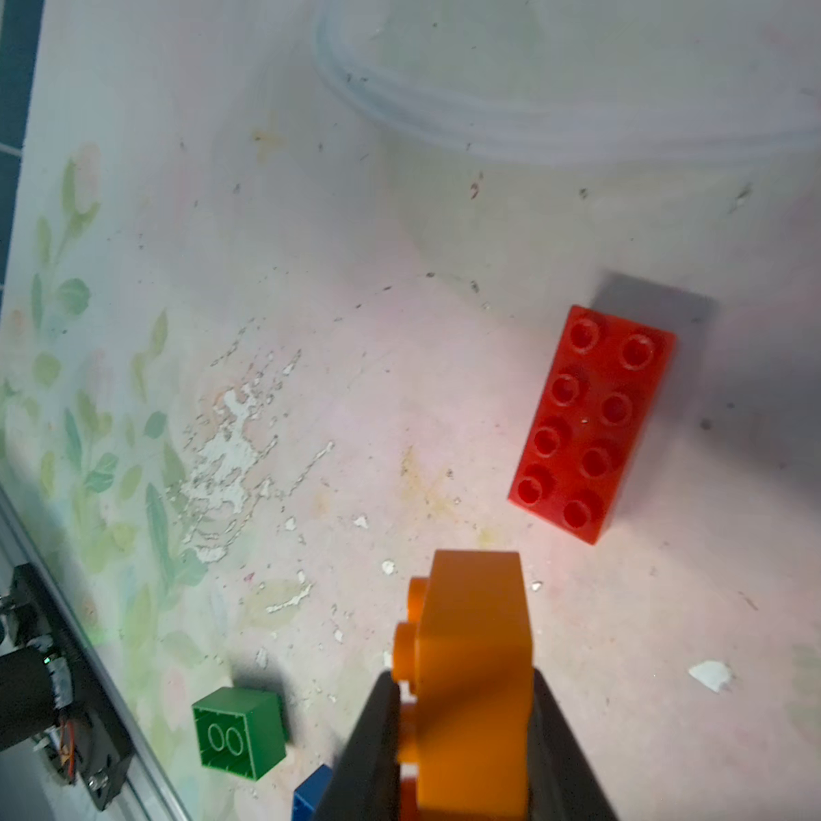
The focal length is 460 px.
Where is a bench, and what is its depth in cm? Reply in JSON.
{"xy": [815, 568], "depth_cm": 13.2}
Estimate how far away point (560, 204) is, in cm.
16.2
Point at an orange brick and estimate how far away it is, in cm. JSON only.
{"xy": [471, 624], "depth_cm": 7.8}
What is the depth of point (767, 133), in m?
0.13
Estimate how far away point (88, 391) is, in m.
0.34
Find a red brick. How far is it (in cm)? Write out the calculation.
Location: (592, 423)
Opposite edges: (538, 404), (639, 441)
Apparent size = √((639 − 538)² + (441 − 404)²) = 108 px
Real size ≈ 3.2 cm
Distance = focal length × real size ÷ apparent size = 460 × 3.2 ÷ 108 = 13.6 cm
